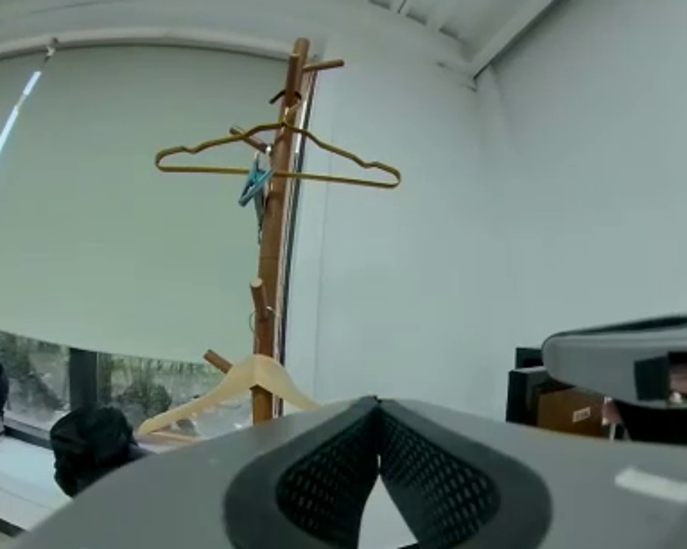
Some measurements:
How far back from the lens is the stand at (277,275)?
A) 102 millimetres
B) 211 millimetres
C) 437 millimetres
C) 437 millimetres
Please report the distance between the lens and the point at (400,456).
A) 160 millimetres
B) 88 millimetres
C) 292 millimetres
B) 88 millimetres
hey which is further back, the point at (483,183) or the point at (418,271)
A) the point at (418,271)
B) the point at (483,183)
B) the point at (483,183)
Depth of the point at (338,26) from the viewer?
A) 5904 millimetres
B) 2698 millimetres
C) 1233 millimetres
C) 1233 millimetres
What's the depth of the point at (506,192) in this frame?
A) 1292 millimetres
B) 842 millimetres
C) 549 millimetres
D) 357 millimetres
A) 1292 millimetres
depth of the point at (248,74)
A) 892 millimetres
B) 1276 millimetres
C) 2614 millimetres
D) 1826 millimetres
B) 1276 millimetres
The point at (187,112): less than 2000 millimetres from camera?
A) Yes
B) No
A) Yes
